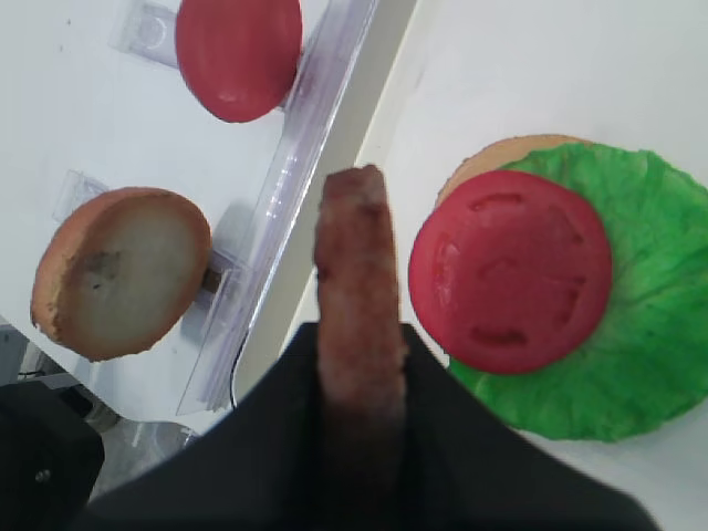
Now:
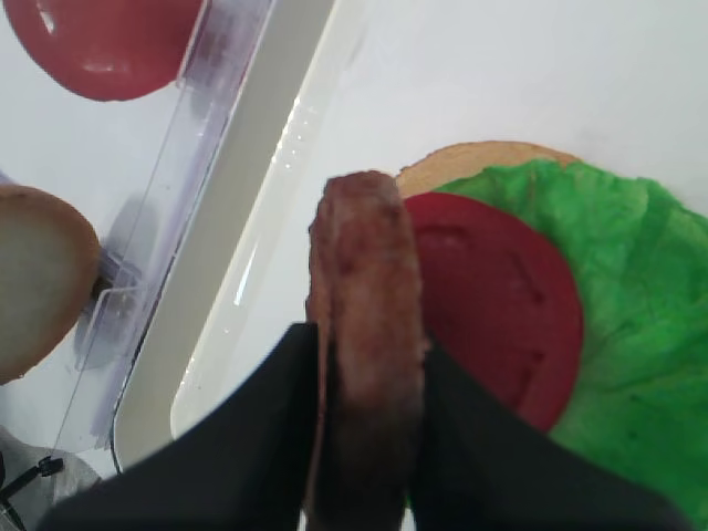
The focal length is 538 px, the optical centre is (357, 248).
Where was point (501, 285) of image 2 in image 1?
[549, 232]
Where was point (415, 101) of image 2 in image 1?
[467, 113]
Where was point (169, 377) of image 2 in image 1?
[273, 343]
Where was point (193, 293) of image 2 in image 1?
[293, 271]
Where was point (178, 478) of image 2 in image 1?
on the gripper
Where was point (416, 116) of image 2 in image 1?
[469, 124]
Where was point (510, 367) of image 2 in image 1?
[559, 290]
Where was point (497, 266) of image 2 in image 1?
[545, 218]
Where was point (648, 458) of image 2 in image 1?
[664, 348]
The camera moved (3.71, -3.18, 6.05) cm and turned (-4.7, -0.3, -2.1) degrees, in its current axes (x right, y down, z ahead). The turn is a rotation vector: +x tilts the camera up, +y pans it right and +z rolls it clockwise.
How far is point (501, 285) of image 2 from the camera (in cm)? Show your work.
Match in image 1: (549, 232)
Lens distortion: small
With the camera's turn undone = (549, 232) rotated by (4.7, 0.3, 2.1) degrees = (554, 195)
Disparity in y = 195 − 285 = -90 px
Pixels from centre = 195 − 248 = -53 px
Depth = (focal length × move down − pixels from centre × move ahead) ÷ disparity = (538 × (-3.18) − (-53) × 6.05) ÷ (-90) = (-1710.84 − (-320.65)) ÷ (-90) = -1390.19 ÷ (-90) = 15.4 cm
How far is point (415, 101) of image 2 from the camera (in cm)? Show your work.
Match in image 1: (467, 113)
Lens distortion: small
With the camera's turn undone = (467, 113) rotated by (4.7, 0.3, 2.1) degrees = (478, 69)
Disparity in x = 478 − 415 = 63 px
Pixels from centre = 478 − 357 = 121 px
Depth = (focal length × move right − pixels from centre × move ahead) ÷ disparity = (538 × 3.71 − 121 × 6.05) ÷ 63 = (1995.98 − 732.05) ÷ 63 = 1263.93 ÷ 63 = 20.1 cm
